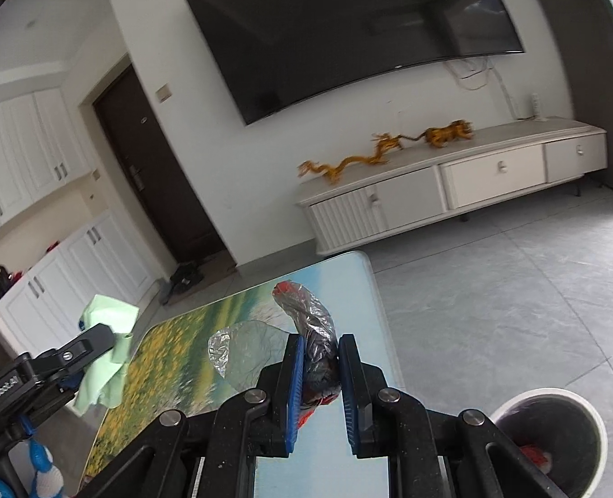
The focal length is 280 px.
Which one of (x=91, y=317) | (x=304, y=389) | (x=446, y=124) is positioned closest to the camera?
(x=304, y=389)

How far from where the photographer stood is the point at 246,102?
3.906ft

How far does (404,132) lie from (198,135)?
42.35 inches

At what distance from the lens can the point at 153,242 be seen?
7.535ft

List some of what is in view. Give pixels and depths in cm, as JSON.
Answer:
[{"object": "foil wrapper", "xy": [313, 319], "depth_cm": 12.5}]

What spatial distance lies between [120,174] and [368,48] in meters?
2.234

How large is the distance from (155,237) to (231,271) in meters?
0.996

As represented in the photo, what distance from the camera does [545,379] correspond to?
1.558ft

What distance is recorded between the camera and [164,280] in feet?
7.719

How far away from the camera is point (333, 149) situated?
4.356 feet

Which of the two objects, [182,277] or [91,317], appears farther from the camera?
[182,277]

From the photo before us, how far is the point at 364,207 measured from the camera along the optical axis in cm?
116.9

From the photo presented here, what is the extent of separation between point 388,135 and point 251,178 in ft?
2.421

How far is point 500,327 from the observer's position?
69.7 cm

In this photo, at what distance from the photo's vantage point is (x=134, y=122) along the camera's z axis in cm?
191.1

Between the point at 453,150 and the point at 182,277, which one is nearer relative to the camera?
the point at 453,150

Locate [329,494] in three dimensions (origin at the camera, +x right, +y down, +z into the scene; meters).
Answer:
(0.018, 0.220, 0.178)

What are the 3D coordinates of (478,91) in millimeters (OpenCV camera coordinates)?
(882, -855, 1084)
